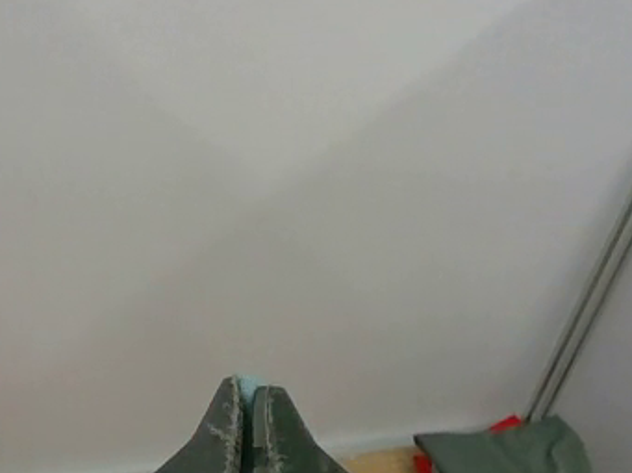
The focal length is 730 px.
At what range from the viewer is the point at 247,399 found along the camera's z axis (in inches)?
5.10

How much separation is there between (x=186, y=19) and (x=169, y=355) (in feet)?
1.27

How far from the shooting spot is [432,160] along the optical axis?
0.88 m

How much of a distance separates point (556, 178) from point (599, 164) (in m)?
0.07

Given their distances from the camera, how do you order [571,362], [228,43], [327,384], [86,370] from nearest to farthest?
[228,43] < [86,370] < [327,384] < [571,362]

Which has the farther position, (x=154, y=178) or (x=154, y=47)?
(x=154, y=178)

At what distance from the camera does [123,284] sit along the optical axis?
2.583 ft

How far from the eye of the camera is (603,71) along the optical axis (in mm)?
925

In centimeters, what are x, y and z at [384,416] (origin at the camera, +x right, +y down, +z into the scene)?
(10.2, 26.9, 107.7)

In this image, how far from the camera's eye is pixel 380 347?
100.4cm

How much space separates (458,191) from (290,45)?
0.30m

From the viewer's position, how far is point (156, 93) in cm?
70.5

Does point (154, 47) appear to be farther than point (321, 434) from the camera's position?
No

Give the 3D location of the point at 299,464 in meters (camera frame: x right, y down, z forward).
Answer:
(-0.002, 0.030, 0.095)

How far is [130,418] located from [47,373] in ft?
0.43

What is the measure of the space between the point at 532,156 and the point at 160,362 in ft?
1.74

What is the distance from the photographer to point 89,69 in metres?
0.67

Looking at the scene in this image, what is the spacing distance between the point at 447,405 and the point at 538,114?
464mm

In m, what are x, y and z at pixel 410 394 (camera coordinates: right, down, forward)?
(0.140, 0.235, 1.077)

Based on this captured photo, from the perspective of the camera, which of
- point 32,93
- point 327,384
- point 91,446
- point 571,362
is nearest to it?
point 32,93

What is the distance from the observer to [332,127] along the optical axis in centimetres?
80.4

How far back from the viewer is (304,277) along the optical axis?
0.89 meters

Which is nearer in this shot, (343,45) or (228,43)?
(228,43)
